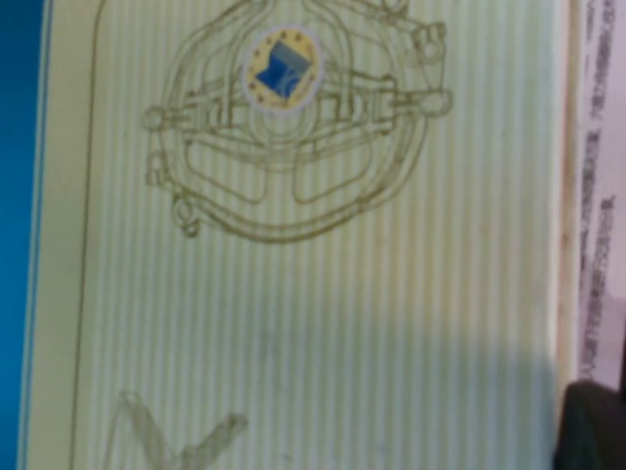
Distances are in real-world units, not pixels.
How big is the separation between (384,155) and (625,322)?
0.206 ft

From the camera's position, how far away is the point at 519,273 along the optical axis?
13.3 centimetres

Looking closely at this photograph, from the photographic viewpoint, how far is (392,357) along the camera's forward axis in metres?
0.137

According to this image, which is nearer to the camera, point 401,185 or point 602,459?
point 602,459

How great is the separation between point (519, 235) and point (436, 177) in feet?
0.058

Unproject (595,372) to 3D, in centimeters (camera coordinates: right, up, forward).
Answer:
(5.8, -2.9, 15.9)

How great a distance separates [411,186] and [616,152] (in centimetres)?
5.4

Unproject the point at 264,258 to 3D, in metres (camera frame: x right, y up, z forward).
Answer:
(-0.009, -0.005, 0.149)

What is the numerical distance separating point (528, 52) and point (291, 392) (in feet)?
0.251

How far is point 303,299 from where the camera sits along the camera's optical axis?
0.145 meters

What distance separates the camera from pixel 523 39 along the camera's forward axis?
138 millimetres

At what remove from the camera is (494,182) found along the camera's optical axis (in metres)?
0.136

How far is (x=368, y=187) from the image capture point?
14.2cm

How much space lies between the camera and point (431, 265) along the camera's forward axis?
137 millimetres

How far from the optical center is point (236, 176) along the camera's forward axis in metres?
0.154

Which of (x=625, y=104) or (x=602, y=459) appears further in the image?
(x=625, y=104)

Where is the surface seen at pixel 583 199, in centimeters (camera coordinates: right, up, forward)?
(5.8, 0.8, 16.6)

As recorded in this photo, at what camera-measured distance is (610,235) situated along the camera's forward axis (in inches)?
6.38

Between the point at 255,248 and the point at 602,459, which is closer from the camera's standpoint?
the point at 602,459

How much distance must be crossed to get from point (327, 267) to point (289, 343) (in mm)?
17
